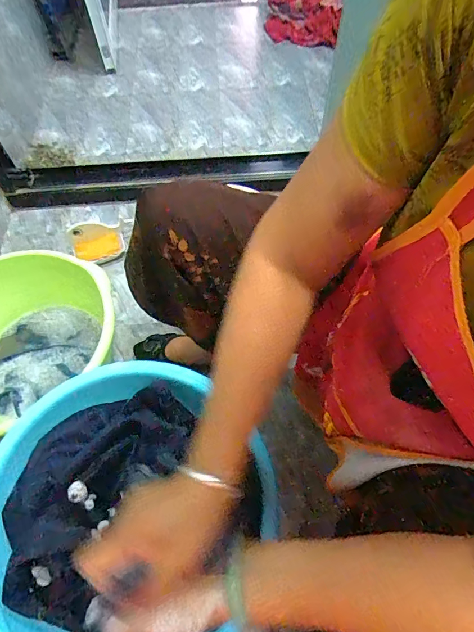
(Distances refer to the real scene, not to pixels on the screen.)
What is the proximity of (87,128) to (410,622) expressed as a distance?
1427mm

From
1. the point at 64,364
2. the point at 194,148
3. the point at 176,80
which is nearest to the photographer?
the point at 64,364

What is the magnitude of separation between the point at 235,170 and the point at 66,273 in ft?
1.710

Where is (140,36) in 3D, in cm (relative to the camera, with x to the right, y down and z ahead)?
(-36.6, -106.1, 148.0)

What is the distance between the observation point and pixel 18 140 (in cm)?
112.2

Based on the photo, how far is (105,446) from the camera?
520mm

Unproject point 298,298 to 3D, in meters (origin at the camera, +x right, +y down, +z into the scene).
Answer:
(0.057, -0.016, 0.357)

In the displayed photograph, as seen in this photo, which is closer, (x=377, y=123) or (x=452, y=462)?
(x=377, y=123)

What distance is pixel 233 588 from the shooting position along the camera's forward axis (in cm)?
29.5

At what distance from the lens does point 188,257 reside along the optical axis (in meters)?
0.465

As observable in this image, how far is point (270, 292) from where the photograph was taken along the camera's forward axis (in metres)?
0.356

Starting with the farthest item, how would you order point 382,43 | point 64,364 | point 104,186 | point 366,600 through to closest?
point 104,186 > point 64,364 > point 366,600 > point 382,43

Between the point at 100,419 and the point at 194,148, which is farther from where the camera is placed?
the point at 194,148

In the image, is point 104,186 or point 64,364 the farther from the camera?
point 104,186

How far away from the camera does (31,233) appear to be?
1051mm

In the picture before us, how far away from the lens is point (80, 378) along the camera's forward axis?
53.9 cm

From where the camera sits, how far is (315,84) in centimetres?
137.5

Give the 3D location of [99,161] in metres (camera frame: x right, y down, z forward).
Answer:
(-0.421, -0.472, 1.187)

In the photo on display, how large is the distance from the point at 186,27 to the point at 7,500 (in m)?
1.695

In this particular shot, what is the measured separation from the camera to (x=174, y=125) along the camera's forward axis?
1.249 m

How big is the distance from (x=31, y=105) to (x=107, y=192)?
0.545 metres

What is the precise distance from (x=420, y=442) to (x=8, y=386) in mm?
773

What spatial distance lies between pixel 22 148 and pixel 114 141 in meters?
0.263
